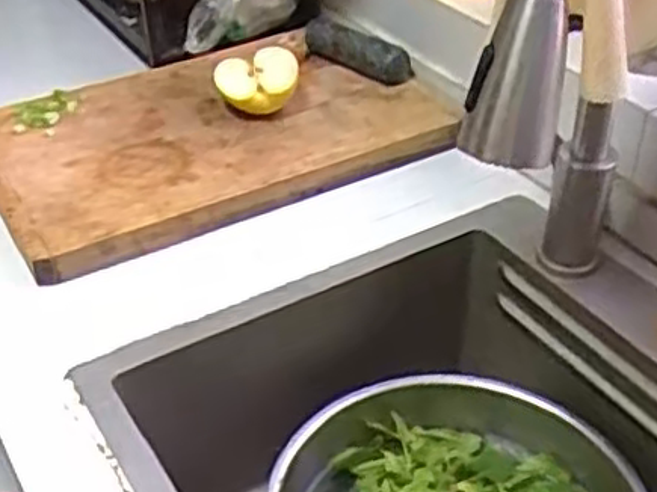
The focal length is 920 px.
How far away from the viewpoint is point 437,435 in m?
0.825

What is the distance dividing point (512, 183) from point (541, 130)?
401 mm

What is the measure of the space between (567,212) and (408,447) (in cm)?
24.4

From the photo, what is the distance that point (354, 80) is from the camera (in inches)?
38.94

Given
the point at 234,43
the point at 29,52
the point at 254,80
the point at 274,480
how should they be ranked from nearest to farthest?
1. the point at 274,480
2. the point at 254,80
3. the point at 234,43
4. the point at 29,52

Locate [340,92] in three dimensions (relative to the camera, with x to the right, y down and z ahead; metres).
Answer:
(0.012, -0.164, 0.984)

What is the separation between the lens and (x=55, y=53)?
4.001 ft

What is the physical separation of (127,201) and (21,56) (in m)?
0.533

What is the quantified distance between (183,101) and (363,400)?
37.7 cm

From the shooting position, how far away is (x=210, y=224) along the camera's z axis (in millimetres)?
839

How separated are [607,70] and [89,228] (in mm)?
459

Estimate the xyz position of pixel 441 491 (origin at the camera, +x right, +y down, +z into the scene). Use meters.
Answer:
(0.088, 0.192, 0.721)

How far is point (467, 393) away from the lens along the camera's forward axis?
0.828 metres

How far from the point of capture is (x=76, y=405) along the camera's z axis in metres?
0.659

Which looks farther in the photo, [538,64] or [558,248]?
[558,248]

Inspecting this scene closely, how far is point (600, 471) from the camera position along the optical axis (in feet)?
2.600

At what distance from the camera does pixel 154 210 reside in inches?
31.70

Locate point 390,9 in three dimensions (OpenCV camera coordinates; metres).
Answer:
(0.071, -0.272, 1.064)

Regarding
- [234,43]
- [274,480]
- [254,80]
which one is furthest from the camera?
[234,43]

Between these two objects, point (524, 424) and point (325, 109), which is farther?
point (325, 109)

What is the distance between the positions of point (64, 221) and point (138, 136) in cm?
15.4

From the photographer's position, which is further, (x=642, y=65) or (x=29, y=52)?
(x=29, y=52)

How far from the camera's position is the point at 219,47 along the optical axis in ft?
3.514
